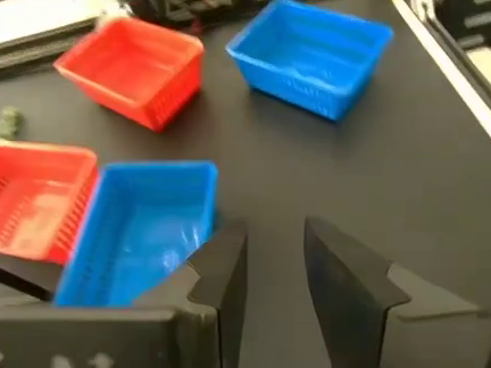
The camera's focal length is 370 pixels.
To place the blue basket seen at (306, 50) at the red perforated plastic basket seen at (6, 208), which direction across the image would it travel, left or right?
left
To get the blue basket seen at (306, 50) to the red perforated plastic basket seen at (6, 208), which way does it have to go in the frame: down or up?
down
